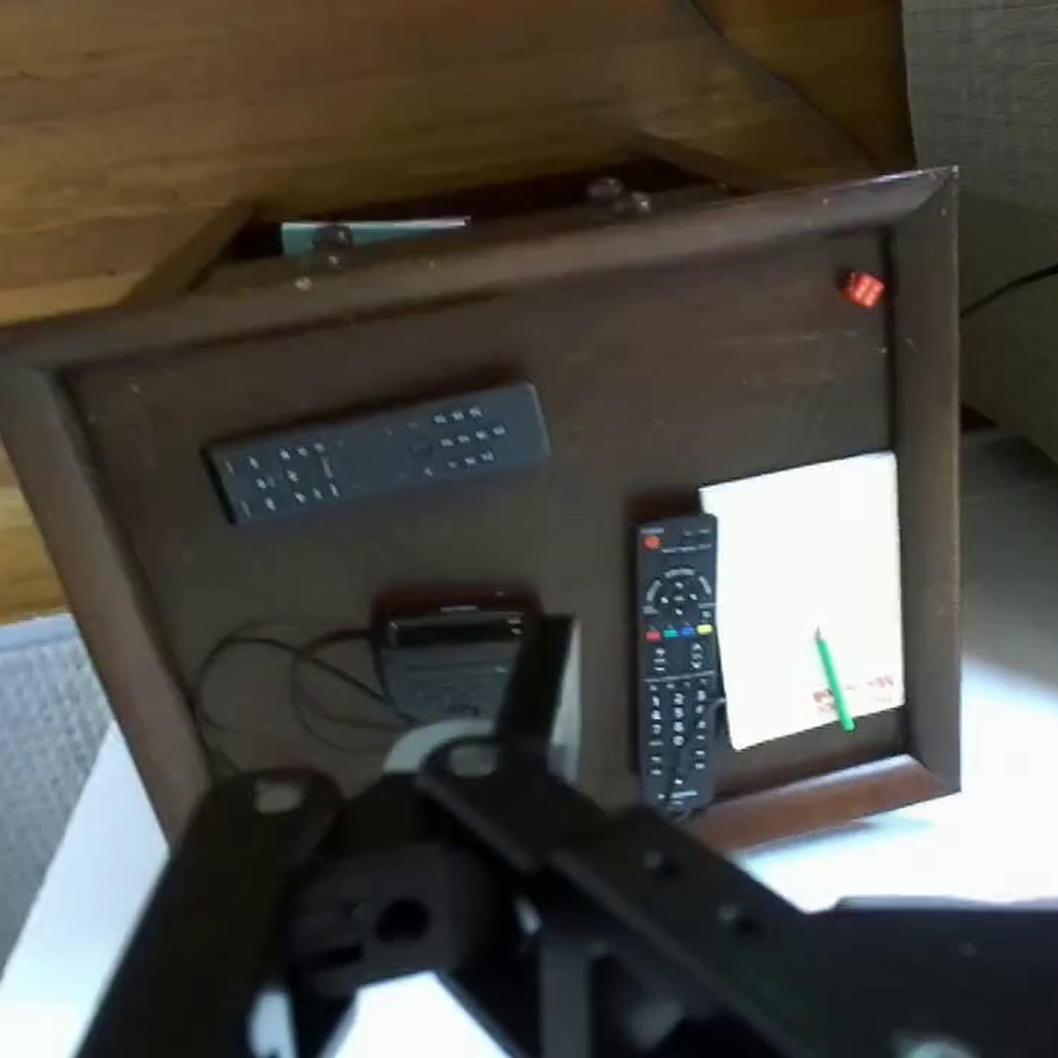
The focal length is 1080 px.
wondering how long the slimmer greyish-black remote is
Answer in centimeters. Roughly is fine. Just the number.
18
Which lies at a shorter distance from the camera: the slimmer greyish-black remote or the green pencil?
slimmer greyish-black remote
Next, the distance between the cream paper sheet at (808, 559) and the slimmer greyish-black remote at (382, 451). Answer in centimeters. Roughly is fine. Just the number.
27
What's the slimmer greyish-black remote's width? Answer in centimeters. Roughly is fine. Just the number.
5
